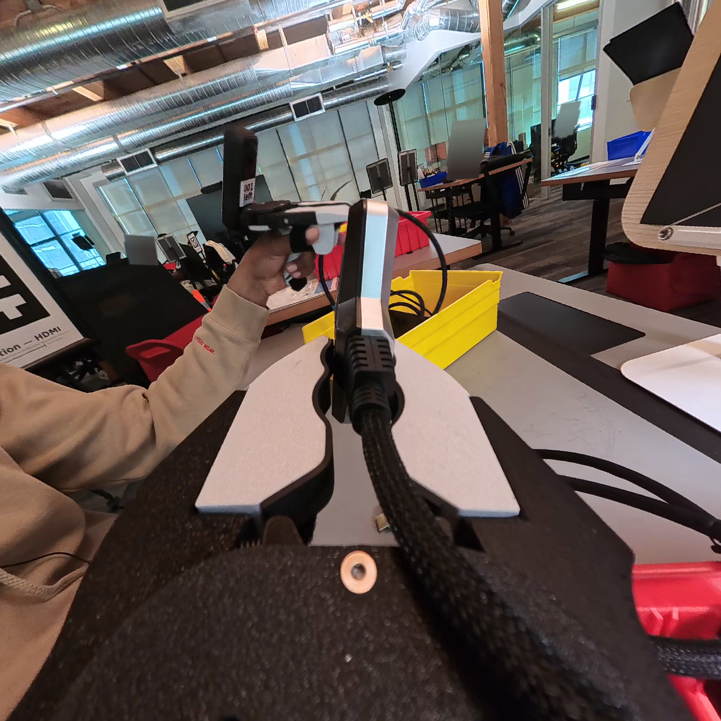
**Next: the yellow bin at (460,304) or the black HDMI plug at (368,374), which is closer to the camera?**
The black HDMI plug

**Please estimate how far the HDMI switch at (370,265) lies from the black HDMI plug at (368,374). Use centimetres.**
~4 centimetres

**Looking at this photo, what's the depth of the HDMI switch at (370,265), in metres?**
~0.11 metres

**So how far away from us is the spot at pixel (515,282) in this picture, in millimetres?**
~699 millimetres

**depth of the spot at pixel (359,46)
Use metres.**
~4.43 metres

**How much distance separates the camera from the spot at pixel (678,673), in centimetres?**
~9 centimetres

